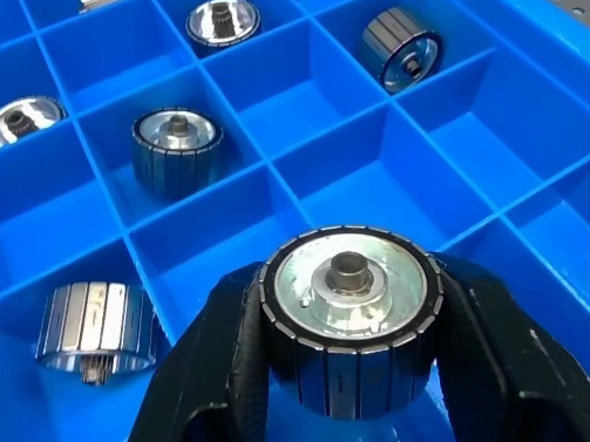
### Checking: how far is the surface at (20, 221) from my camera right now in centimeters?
Roughly 18 cm from the viewpoint.

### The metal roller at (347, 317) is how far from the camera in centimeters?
Looks like 9 cm.

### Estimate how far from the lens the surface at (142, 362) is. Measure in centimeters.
Maybe 14 cm.

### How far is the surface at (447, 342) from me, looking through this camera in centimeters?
Estimated at 9 cm.

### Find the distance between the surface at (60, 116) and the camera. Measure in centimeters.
18 cm or so.

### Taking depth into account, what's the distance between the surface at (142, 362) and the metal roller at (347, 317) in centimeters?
roughly 8 cm

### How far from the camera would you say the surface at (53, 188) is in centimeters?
Around 18 cm.

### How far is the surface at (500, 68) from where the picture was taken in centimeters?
18 cm from the camera.

